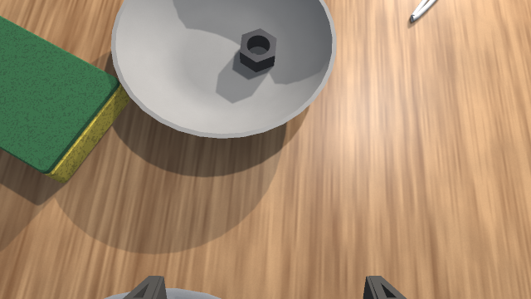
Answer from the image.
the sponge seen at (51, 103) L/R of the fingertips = left
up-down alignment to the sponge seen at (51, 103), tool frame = up: 1.7 inches
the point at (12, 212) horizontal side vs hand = left
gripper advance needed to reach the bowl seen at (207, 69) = 6.4 inches
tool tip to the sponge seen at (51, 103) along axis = 4.4 inches
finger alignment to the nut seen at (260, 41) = left: 0.1 inches, then up: 2.8 inches
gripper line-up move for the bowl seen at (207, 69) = left: 1.7 inches, then up: 2.1 inches
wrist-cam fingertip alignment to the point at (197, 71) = left: 2.0 inches, then up: 2.1 inches
